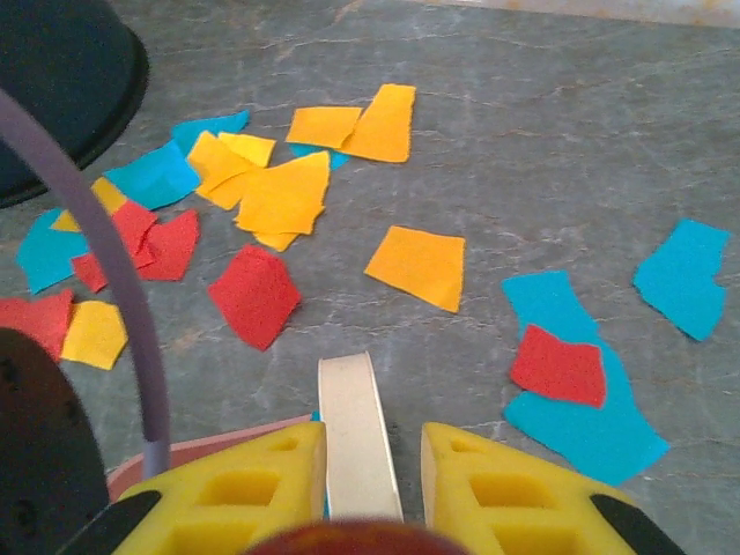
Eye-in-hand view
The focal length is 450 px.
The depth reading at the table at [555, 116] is 32.8 centimeters.
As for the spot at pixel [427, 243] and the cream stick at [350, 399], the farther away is the spot at pixel [427, 243].
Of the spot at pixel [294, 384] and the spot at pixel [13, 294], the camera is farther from the spot at pixel [13, 294].
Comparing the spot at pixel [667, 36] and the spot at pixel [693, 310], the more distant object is the spot at pixel [667, 36].
